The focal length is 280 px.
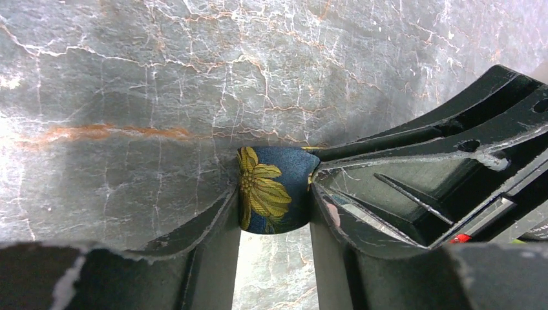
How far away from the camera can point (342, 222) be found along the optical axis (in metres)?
0.093

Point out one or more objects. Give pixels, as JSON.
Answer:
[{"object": "tie", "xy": [274, 190]}]

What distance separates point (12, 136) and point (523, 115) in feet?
0.690

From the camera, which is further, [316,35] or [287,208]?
[316,35]

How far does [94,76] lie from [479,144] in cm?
17.2

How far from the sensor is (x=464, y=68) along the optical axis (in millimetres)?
303

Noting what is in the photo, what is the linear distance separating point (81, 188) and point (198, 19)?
8.8cm

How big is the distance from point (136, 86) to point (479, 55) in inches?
14.59

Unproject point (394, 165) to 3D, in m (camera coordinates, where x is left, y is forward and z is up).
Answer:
(-0.063, 0.151, -0.005)

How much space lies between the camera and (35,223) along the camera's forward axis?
0.103 metres

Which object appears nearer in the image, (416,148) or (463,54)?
(416,148)

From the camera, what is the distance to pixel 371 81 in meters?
0.209

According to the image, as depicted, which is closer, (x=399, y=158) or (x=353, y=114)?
(x=399, y=158)

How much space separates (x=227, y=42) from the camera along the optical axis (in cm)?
13.8

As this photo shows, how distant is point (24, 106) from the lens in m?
0.097

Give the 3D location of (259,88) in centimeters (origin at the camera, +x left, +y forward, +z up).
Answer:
(1.0, 15.3, 3.7)

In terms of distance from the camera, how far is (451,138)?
5.63 inches

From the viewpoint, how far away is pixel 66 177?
0.351ft
